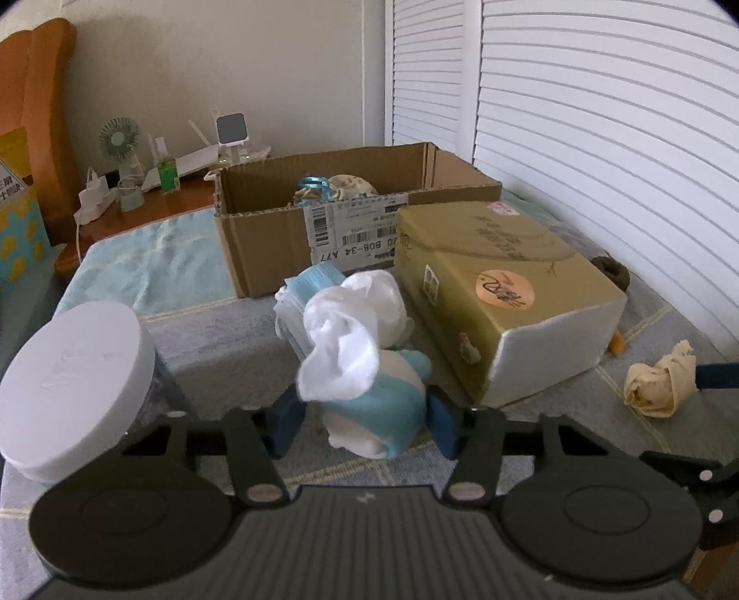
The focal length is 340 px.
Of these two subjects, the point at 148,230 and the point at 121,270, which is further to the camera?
the point at 148,230

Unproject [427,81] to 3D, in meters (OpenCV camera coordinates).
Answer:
(0.133, -0.499, 0.621)

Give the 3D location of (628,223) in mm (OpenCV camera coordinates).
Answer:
(280, -93, 280)

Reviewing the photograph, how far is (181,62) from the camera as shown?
2.005 ft

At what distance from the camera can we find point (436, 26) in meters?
0.51

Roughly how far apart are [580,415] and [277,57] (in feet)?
3.18

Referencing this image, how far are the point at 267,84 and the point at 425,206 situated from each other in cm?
79.2

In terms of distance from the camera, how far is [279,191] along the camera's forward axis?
0.33 meters

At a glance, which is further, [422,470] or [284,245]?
[284,245]

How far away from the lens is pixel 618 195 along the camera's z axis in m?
0.28

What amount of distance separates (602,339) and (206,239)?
1.172 ft

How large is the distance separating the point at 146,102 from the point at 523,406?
39.47 inches

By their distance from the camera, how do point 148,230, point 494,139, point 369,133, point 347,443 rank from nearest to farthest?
1. point 347,443
2. point 148,230
3. point 494,139
4. point 369,133

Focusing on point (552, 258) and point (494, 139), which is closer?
point (552, 258)

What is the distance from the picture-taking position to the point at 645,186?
0.24 metres

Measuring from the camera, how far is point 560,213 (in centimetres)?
37.6

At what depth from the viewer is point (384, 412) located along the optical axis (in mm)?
122

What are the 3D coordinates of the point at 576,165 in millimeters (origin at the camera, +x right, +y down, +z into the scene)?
(249, -173, 326)

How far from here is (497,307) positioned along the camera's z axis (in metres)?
0.14

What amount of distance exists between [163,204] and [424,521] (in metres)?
0.73

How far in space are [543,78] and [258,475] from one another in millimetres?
483

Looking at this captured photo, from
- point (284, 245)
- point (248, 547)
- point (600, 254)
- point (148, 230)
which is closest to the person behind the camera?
point (248, 547)

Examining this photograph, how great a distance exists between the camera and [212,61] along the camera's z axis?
64.3cm
